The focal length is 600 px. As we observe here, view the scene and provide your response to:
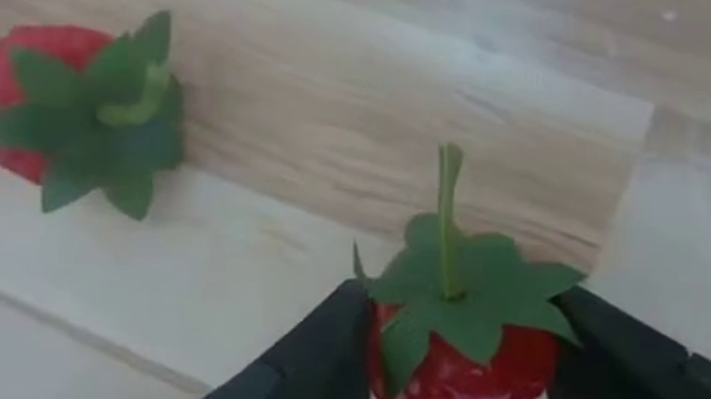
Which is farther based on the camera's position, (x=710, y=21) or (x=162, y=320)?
(x=162, y=320)

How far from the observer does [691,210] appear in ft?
0.372

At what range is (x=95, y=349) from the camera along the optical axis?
14.3 cm

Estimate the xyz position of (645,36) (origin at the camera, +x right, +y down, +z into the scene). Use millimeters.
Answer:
(57, -32, 115)

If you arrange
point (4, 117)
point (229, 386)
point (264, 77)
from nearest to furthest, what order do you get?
point (229, 386), point (4, 117), point (264, 77)

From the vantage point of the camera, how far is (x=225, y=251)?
13.6 cm

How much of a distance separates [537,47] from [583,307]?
0.056 metres

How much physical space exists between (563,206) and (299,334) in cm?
6.4

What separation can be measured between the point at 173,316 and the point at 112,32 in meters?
0.066

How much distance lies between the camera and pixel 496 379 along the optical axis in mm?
88

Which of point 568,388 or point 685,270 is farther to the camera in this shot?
point 685,270

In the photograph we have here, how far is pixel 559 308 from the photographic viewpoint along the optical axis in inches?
3.58

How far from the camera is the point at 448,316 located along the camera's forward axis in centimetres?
9.1

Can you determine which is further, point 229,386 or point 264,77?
point 264,77

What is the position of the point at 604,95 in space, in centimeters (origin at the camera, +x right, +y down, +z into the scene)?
(5.0, -2.1, 11.7)

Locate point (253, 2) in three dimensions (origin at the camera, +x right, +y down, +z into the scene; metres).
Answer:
(-0.022, -0.043, 0.133)

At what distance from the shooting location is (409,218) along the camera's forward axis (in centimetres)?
12.4

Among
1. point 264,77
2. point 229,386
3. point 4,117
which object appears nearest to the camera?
point 229,386

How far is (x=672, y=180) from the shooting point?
114 mm

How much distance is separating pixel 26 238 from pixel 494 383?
0.378ft

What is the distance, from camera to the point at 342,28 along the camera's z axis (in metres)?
0.129

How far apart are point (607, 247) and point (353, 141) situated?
5.6 centimetres

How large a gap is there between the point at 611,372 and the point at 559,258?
49 millimetres
